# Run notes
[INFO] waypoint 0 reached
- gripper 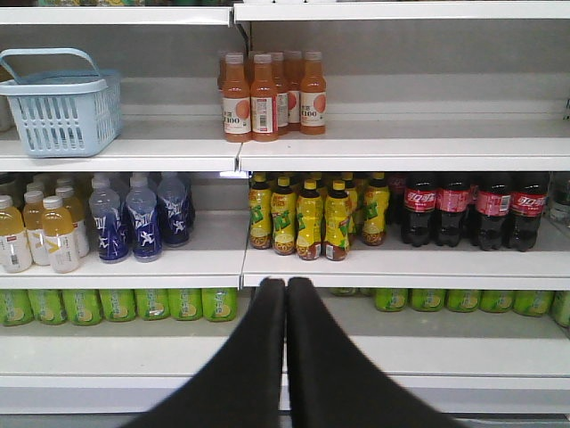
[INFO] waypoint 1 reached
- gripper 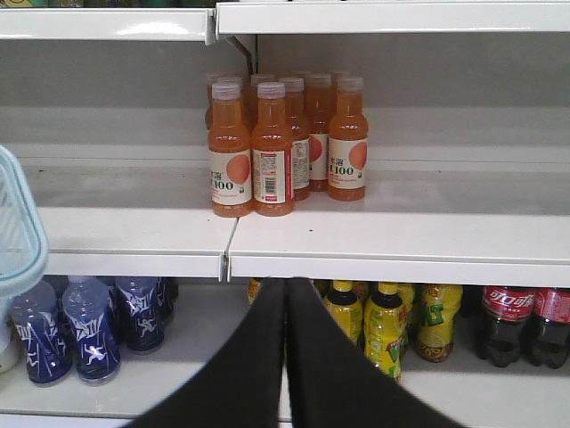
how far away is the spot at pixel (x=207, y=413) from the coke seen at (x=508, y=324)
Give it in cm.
80.8 centimeters
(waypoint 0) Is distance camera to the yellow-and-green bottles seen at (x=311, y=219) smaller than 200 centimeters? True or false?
true
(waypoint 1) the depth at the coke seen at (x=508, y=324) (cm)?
74.6 centimeters
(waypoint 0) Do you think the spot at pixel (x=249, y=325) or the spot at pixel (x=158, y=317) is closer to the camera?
the spot at pixel (x=249, y=325)
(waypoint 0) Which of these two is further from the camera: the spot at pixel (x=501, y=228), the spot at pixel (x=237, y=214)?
the spot at pixel (x=237, y=214)
